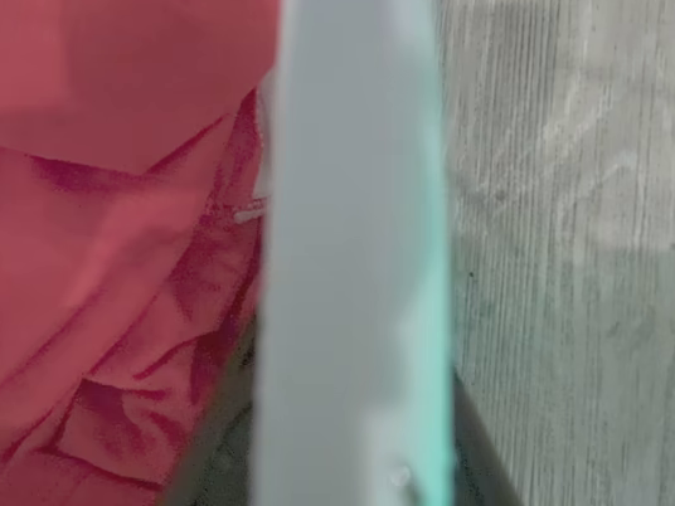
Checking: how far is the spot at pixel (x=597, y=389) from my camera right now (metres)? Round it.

0.20 m

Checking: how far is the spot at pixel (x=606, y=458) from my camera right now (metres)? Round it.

0.21 m

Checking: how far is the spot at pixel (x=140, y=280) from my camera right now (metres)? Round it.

0.15 m

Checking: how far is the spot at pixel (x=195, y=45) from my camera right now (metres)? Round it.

0.12 m

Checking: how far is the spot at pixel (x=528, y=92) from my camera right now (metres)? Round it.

0.20 m

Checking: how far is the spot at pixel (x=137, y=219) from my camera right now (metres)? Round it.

0.14 m

